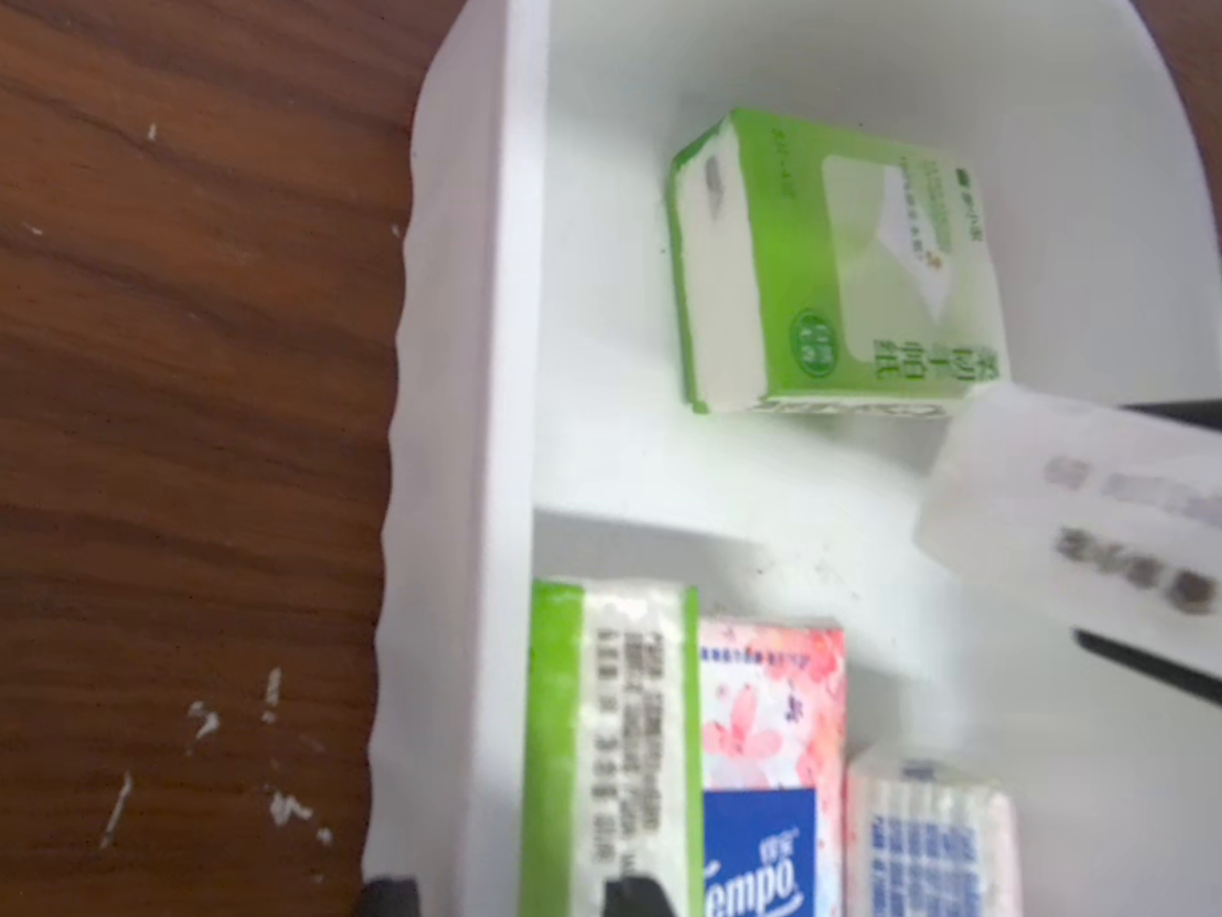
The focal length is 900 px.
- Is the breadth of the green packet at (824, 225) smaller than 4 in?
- Yes
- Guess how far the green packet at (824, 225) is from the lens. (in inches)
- 6.9 in
